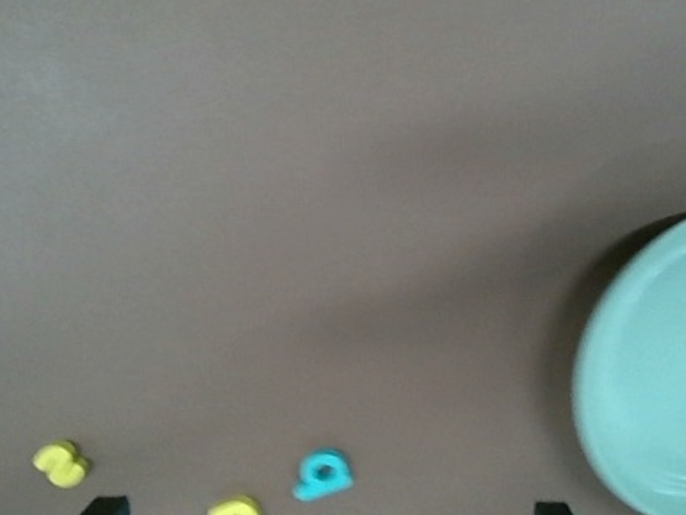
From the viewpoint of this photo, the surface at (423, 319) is 379 mm away.
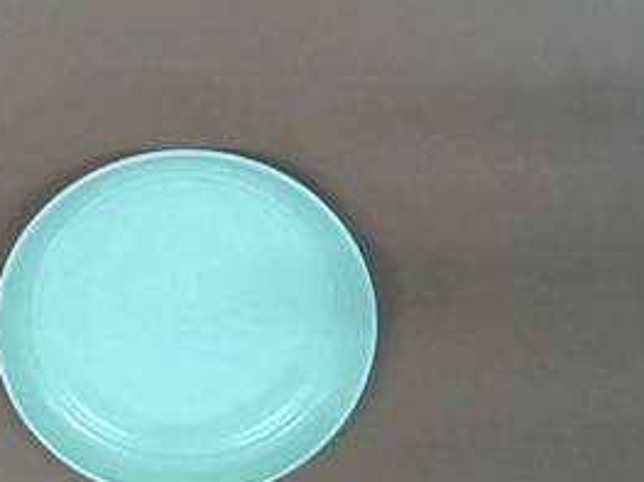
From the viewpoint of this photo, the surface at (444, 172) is 503 mm away.
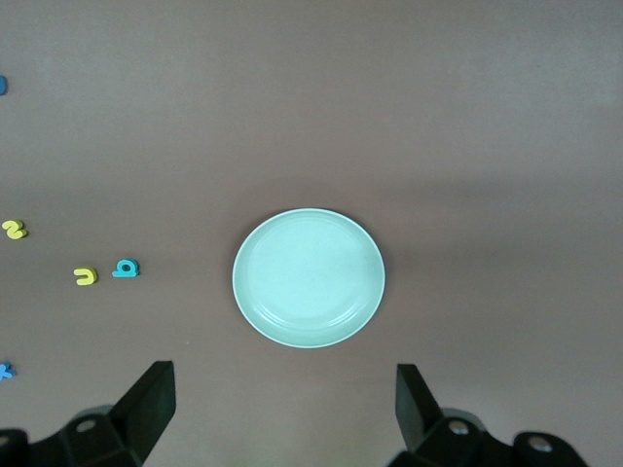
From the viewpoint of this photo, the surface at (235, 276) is 487 mm away.
